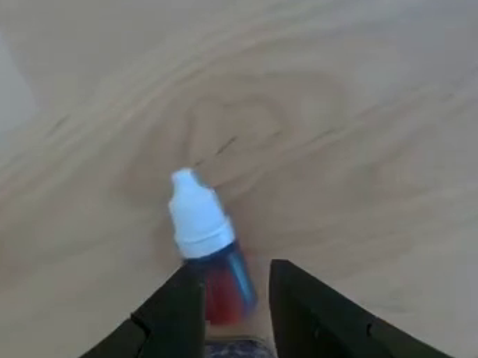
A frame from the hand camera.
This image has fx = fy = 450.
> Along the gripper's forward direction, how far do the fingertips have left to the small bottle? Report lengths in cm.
3.2
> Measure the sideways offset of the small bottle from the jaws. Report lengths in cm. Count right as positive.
-0.6
